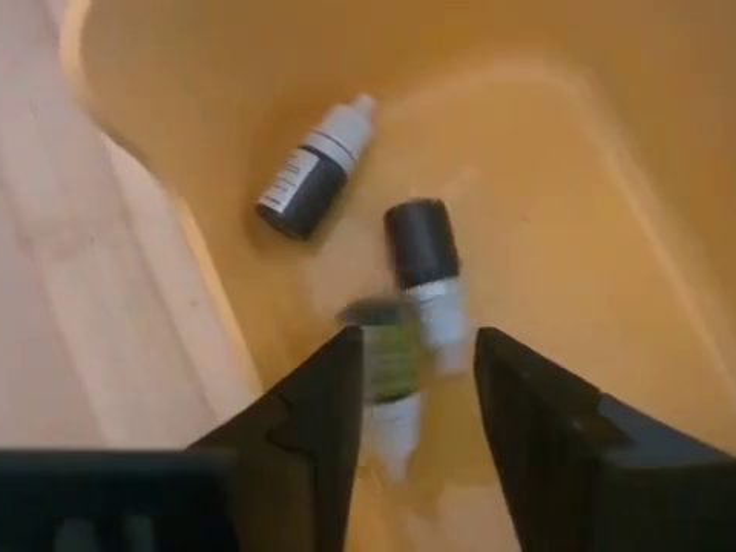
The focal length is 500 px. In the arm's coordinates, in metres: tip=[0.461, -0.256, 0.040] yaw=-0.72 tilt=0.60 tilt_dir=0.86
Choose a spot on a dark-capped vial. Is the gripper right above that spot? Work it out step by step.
Dark-capped vial: pixel (427, 276)
Spot straight below the gripper: (410, 366)
Offset right in the image: about 0.004 m
Offset up in the image: about 0.025 m
Image right, in the arm's axes = (cos(yaw), sin(yaw)) = (cos(-0.72), sin(-0.72)) = (0.752, -0.659)
Image up, in the arm's axes = (-sin(yaw), cos(yaw)) = (0.659, 0.752)
Move = offset right * image right + offset up * image up = 0.004 * (0.752, -0.659) + 0.025 * (0.659, 0.752) = (0.019, 0.016) m
Target = tip + move = (0.461, -0.256) + (0.019, 0.016) = (0.480, -0.240) m
Distance to move = sqrt(0.019^2 + 0.016^2) = 0.025 m
Lined up (within 0.02 m)? 0.025 >= 0.02, so no
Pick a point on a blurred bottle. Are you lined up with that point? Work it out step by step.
Blurred bottle: pixel (390, 368)
Spot straight below the gripper: (410, 366)
Offset right in the image: about -0.006 m
Offset up in the image: about -0.001 m
Image right, in the arm's axes = (cos(yaw), sin(yaw)) = (cos(-0.72), sin(-0.72)) = (0.752, -0.659)
Image up, in the arm's axes = (-sin(yaw), cos(yaw)) = (0.659, 0.752)
Move = offset right * image right + offset up * image up = -0.006 * (0.752, -0.659) + (-0.001) * (0.659, 0.752) = (-0.005, 0.003) m
Target = tip + move = (0.461, -0.256) + (-0.005, 0.003) = (0.456, -0.253) m
Distance to move = sqrt((-0.005)^2 + 0.003^2) = 0.006 m
Lined up (within 0.02 m)? 0.006 < 0.02, so yes
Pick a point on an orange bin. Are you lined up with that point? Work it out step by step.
Orange bin: pixel (572, 154)
Spot straight below the gripper: (410, 366)
Offset right in the image: about 0.053 m
Offset up in the image: about 0.068 m
Image right, in the arm's axes = (cos(yaw), sin(yaw)) = (cos(-0.72), sin(-0.72)) = (0.752, -0.659)
Image up, in the arm's axes = (-sin(yaw), cos(yaw)) = (0.659, 0.752)
Move = offset right * image right + offset up * image up = 0.053 * (0.752, -0.659) + 0.068 * (0.659, 0.752) = (0.085, 0.016) m
Target = tip + move = (0.461, -0.256) + (0.085, 0.016) = (0.546, -0.240) m
Distance to move = sqrt(0.085^2 + 0.016^2) = 0.086 m
Lined up (within 0.02 m)? 0.086 >= 0.02, so no
